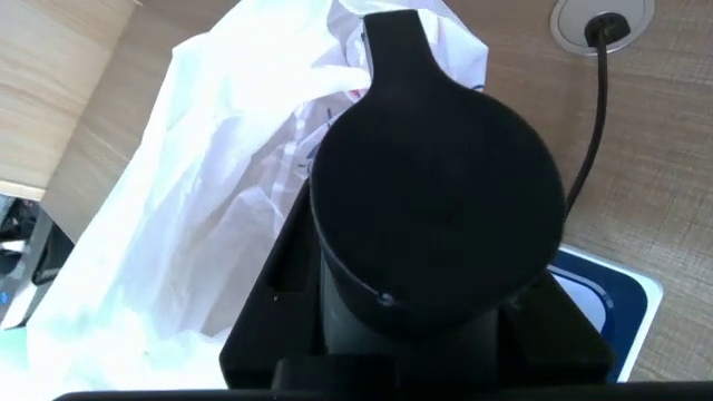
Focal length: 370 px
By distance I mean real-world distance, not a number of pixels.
The distance of point x=251, y=187 from point x=294, y=137 is about 57 mm.
Point x=169, y=117 appears at a camera distance of 226 mm.
Measured from the camera, point x=260, y=256 is 302 mm away.
